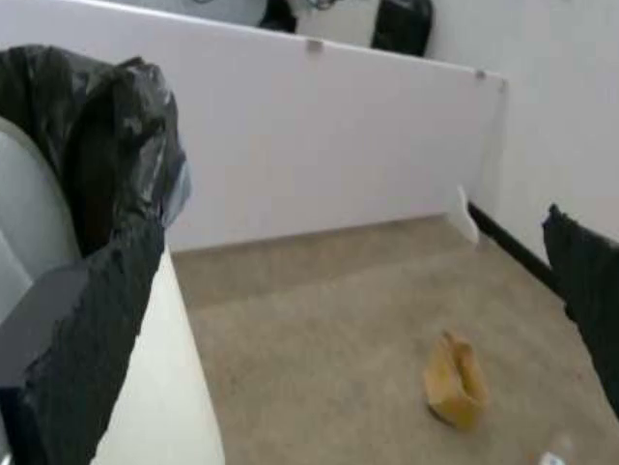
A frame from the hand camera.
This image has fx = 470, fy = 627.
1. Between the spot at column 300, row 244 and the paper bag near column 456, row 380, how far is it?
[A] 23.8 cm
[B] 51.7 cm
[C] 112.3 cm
B
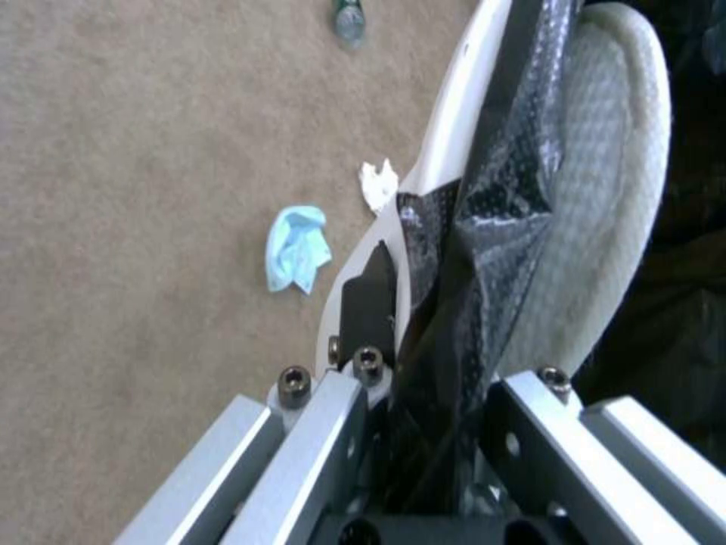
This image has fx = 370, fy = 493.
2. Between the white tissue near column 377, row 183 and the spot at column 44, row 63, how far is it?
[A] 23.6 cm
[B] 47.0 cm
B
